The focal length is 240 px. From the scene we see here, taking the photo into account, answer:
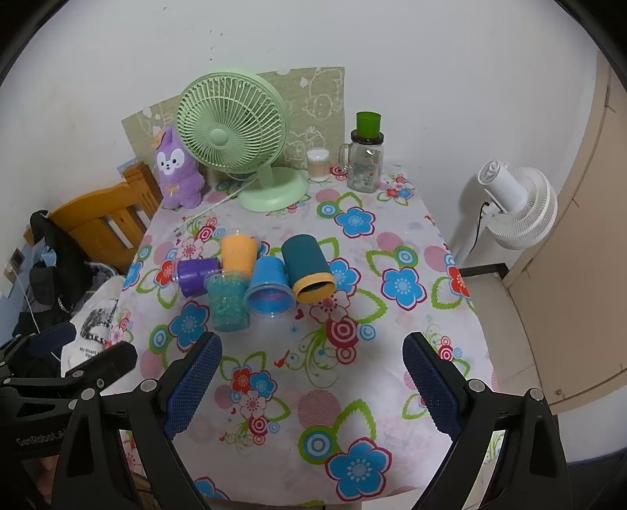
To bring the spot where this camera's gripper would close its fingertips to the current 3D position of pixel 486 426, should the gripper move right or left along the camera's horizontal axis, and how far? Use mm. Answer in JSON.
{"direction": "right", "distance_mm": 52}

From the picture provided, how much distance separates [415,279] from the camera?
397 millimetres

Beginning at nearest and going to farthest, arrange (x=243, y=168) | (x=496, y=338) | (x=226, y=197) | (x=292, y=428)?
(x=292, y=428), (x=243, y=168), (x=226, y=197), (x=496, y=338)

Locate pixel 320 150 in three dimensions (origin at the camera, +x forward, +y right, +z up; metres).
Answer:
(0.551, 0.023, 0.294)

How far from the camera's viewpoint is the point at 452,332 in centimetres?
33.1

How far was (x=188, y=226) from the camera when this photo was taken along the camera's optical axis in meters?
0.530

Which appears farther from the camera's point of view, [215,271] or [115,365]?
[215,271]

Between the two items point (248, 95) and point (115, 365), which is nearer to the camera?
point (115, 365)

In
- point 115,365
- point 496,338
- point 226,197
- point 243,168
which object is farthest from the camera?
point 496,338

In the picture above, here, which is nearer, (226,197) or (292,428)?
(292,428)

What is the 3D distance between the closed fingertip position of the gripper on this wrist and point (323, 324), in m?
0.240

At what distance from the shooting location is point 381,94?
0.471 metres

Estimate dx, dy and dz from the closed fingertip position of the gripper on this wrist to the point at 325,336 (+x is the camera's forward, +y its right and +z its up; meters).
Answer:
(0.223, 0.020, -0.065)

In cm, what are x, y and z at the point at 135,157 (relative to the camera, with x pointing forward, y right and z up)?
(51.6, -51.9, 32.9)

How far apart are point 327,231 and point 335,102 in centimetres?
33.4

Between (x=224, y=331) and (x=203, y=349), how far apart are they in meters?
0.281

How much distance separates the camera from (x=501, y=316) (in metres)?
1.052

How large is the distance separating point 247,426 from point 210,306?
0.609ft

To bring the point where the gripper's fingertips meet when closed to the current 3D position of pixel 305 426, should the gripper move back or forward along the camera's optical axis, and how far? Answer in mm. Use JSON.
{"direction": "forward", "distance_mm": 144}

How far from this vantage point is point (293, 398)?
29.9 centimetres

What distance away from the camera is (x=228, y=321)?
0.327 m

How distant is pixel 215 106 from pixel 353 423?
1.657 ft

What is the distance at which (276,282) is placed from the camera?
0.332 m

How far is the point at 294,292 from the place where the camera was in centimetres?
35.2

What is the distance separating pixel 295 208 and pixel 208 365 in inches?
18.47

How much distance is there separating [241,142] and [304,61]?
28.0 centimetres

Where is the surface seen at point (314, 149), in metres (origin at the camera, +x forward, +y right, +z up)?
(0.557, 0.007, 0.300)
